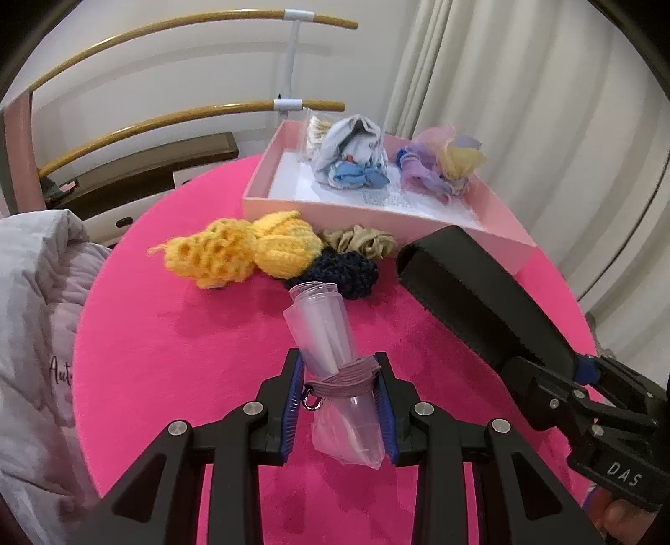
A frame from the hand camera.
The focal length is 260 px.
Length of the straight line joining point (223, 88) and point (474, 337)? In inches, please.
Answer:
It comes to 59.6 inches.
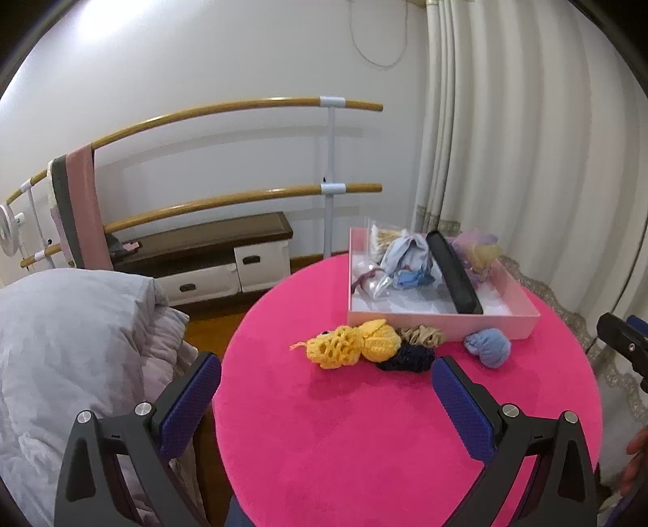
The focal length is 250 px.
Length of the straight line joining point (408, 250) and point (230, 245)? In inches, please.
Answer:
It comes to 44.4 inches.
